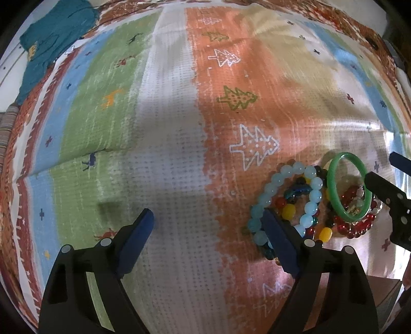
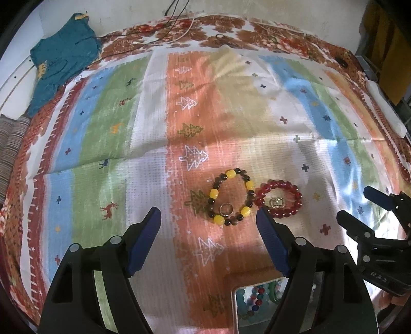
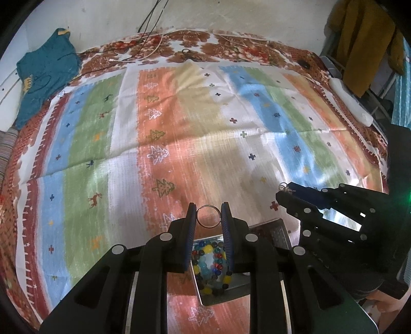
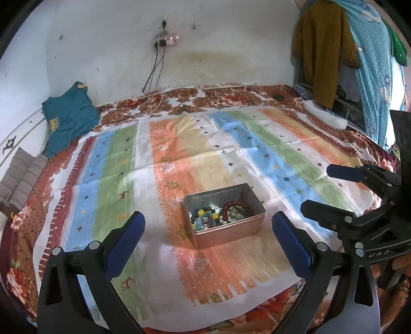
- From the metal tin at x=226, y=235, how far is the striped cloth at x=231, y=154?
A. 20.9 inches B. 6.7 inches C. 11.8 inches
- C
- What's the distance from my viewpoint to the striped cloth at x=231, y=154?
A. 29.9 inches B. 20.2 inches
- B
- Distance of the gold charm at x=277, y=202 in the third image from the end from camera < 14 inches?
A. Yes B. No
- A
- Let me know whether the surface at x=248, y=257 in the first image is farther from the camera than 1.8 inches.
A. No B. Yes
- B
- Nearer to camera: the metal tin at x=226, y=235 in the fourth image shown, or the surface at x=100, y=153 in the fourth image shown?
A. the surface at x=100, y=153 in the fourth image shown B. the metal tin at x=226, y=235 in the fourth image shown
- B
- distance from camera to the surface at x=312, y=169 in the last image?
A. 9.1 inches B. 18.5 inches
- B
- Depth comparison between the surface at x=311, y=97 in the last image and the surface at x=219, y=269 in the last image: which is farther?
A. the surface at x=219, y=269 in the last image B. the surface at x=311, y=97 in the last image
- B
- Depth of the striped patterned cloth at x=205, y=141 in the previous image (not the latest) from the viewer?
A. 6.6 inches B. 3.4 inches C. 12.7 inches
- C
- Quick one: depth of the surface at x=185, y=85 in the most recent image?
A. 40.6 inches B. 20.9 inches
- A
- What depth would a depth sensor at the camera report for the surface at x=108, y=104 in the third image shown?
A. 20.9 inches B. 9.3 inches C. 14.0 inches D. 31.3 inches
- C
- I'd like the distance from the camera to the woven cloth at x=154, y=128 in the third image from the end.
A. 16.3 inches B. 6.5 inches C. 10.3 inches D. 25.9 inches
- C
